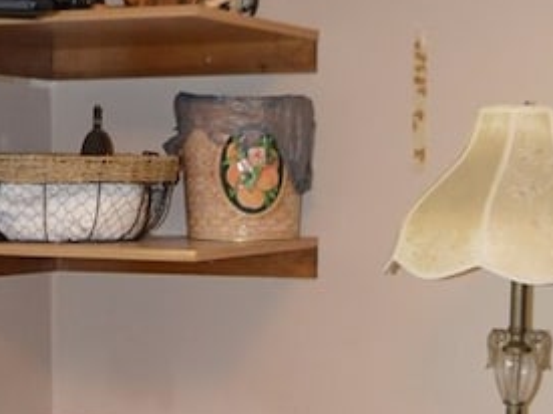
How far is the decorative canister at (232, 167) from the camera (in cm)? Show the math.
Opposite edges: (240, 95), (240, 242)
Physical size ≈ 27.1 cm
Size in pixels = 242 - 95 = 147 px
Focal length ≈ 1470 px
Distance = focal length * physical size / size in pixels = 1470 * 27.1 / 147 = 271.0 cm
